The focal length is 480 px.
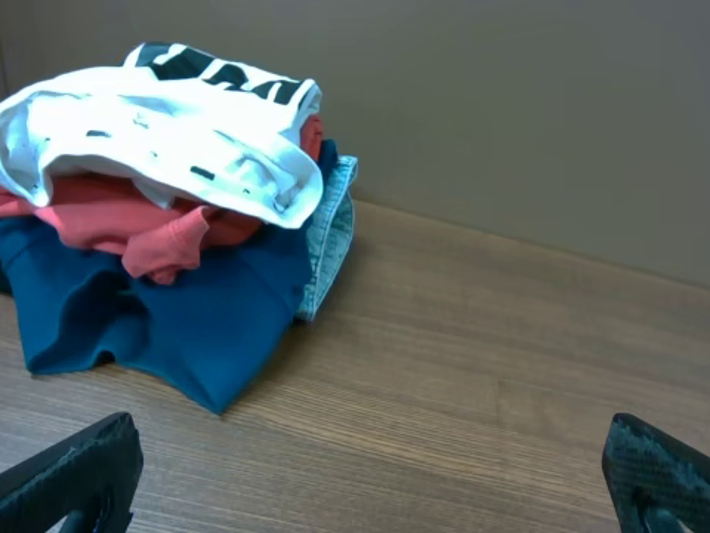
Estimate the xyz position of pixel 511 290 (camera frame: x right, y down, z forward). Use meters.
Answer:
(0.165, 0.026, 0.499)

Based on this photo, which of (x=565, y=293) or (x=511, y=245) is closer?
(x=565, y=293)

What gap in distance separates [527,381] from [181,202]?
29.0cm

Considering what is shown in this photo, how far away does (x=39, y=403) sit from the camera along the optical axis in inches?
11.17

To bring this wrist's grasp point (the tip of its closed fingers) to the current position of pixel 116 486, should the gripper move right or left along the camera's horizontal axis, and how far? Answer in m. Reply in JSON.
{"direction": "left", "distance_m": 0.047}

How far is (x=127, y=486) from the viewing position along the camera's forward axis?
0.305ft

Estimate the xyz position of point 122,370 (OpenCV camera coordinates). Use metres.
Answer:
(-0.150, 0.068, 0.316)

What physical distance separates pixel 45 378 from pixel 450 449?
257mm

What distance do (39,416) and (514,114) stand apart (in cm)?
51.5

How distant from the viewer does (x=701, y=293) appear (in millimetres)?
582

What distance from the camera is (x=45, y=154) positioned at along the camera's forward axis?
26.7 centimetres

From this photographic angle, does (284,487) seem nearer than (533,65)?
Yes

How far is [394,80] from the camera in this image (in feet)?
1.79

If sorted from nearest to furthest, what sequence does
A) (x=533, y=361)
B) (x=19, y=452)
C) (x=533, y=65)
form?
(x=19, y=452)
(x=533, y=361)
(x=533, y=65)

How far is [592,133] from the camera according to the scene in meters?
0.53

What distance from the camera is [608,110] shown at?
0.52 meters

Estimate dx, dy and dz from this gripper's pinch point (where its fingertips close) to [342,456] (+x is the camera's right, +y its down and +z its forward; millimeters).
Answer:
(-11, 81, 195)

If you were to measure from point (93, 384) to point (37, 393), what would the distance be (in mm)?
29

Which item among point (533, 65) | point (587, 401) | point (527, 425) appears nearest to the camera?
point (527, 425)

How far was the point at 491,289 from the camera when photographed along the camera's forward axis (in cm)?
49.4

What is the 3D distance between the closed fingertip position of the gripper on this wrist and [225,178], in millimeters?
229

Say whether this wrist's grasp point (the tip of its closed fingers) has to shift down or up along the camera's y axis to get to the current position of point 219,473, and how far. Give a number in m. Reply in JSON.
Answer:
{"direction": "down", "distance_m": 0.080}

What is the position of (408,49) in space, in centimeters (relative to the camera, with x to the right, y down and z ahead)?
(6.0, -23.9, 52.7)

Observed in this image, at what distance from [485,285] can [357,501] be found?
0.29 metres

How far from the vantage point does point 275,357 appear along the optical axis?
0.35 meters

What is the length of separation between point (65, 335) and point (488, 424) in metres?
0.28

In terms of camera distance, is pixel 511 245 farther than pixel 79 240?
Yes
